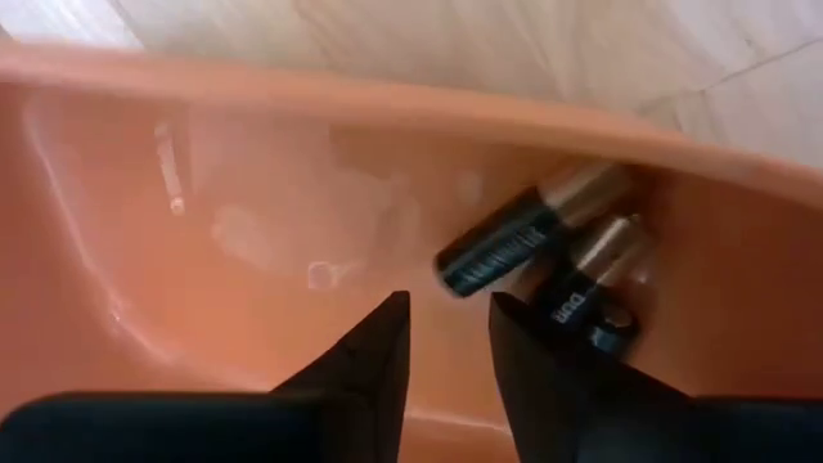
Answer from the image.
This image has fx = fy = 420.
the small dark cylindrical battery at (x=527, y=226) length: 5.3 cm
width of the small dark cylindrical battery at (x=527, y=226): 1.5 cm
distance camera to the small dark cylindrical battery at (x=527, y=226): 10.3 cm
